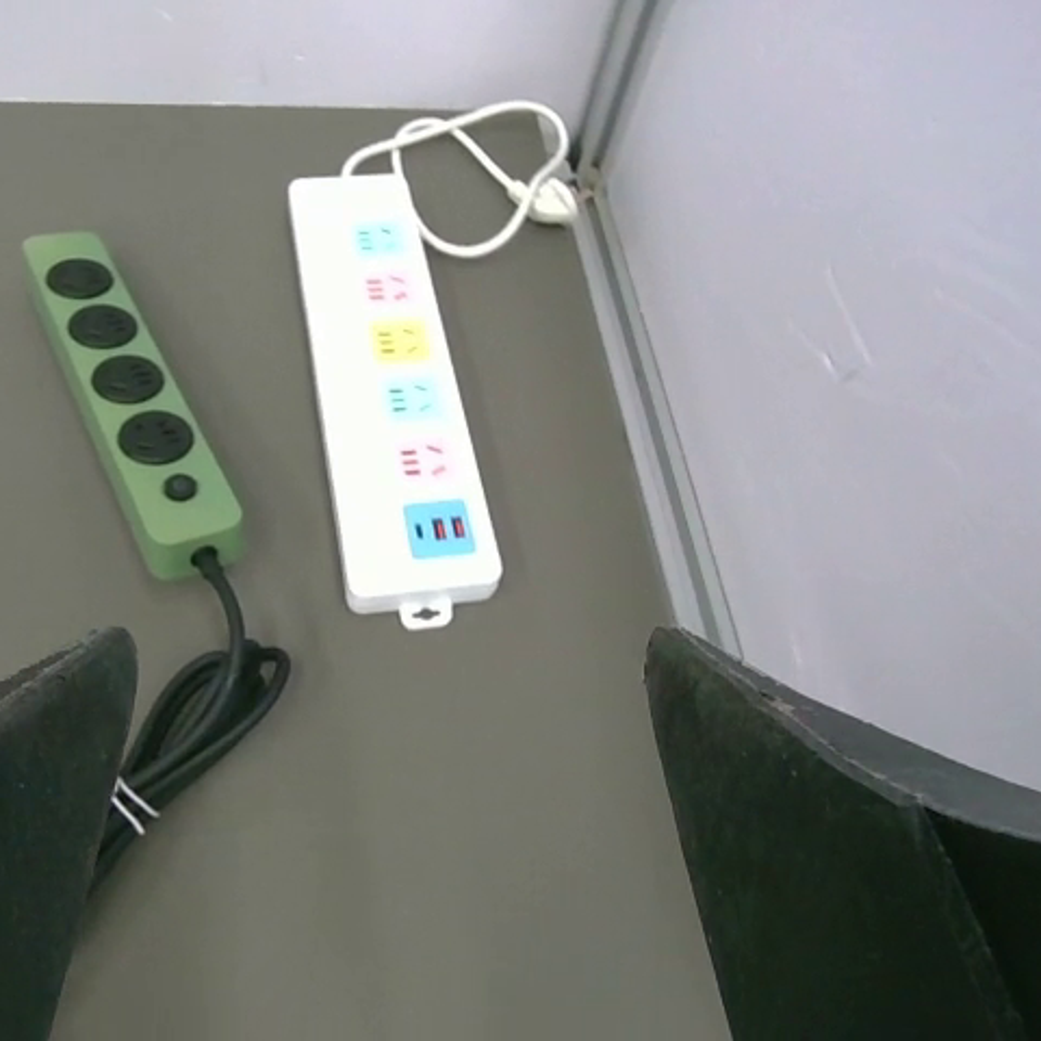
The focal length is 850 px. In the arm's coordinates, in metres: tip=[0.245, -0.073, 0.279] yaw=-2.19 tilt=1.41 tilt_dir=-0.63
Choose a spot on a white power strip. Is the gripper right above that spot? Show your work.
White power strip: at (395, 391)
Spot straight below the gripper: (346, 879)
Error right in the picture ≈ 0.017 m
Error up in the picture ≈ 0.252 m
Picture right, in the arm's axes = (cos(yaw), sin(yaw)) = (cos(-2.19), sin(-2.19)) = (-0.580, -0.814)
Picture up, in the arm's axes = (-sin(yaw), cos(yaw)) = (0.814, -0.580)
Move = error right × picture right + error up × picture up = 0.017 × (-0.580, -0.814) + 0.252 × (0.814, -0.580) = (0.195, -0.160) m
Target = tip + move = (0.245, -0.073) + (0.195, -0.160) = (0.440, -0.233) m
Length of the move = √(0.195² + (-0.160)²) = 0.252 m
Lined up (within 0.02 m)? 0.252 ≥ 0.02, so no
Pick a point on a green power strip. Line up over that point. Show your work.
Green power strip: at (131, 402)
Spot straight below the gripper: (346, 879)
Error right in the picture ≈ -0.122 m
Error up in the picture ≈ 0.219 m
Picture right, in the arm's axes = (cos(yaw), sin(yaw)) = (cos(-2.19), sin(-2.19)) = (-0.580, -0.814)
Picture up, in the arm's axes = (-sin(yaw), cos(yaw)) = (0.814, -0.580)
Move = error right × picture right + error up × picture up = -0.122 × (-0.580, -0.814) + 0.219 × (0.814, -0.580) = (0.249, -0.028) m
Target = tip + move = (0.245, -0.073) + (0.249, -0.028) = (0.494, -0.101) m
Length of the move = √(0.249² + (-0.028)²) = 0.251 m
Lined up to begin with (within 0.02 m)? 0.251 ≥ 0.02, so no
